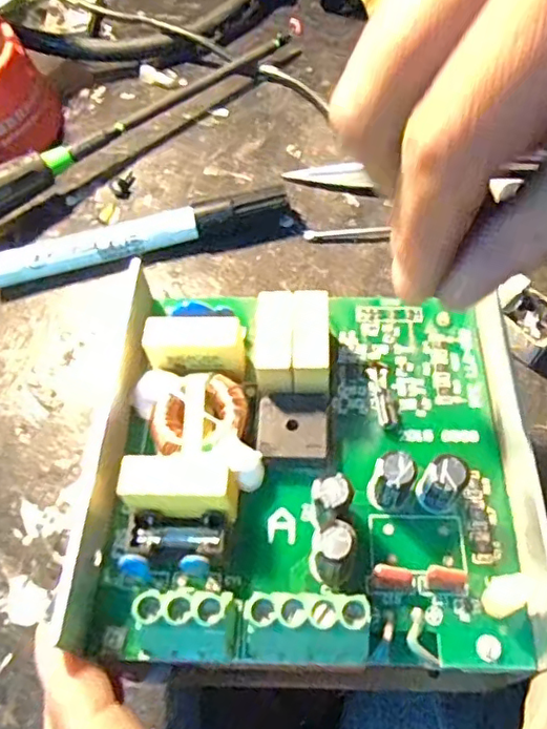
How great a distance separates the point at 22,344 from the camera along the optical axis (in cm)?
27.4

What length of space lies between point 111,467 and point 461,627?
0.322 feet

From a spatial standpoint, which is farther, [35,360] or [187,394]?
[35,360]

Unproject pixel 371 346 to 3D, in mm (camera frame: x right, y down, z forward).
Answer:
(30, -6, 190)

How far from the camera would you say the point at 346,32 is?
1.169 feet

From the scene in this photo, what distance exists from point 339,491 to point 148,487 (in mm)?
46

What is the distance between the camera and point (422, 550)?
0.157m

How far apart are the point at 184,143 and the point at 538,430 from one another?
22.7cm

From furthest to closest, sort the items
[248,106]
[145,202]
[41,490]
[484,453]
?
[248,106] > [145,202] > [41,490] > [484,453]

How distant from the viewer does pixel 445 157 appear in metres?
0.114

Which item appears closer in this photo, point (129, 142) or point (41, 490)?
point (41, 490)

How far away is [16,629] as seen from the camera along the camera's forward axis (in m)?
0.218

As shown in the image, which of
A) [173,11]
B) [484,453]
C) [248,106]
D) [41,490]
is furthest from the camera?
[173,11]

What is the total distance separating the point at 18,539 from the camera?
23.2 centimetres

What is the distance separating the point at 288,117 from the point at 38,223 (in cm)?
14.2

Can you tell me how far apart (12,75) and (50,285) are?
115 mm

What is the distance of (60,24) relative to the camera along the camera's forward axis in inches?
14.94

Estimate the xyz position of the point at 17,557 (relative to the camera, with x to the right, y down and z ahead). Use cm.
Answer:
(-9.3, 7.0, 22.9)

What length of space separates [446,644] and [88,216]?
251mm

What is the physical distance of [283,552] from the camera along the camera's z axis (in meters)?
0.159

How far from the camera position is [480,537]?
15.8 centimetres

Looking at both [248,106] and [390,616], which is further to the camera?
[248,106]

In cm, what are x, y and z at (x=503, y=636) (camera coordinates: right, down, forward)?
(5.4, 6.4, 14.6)
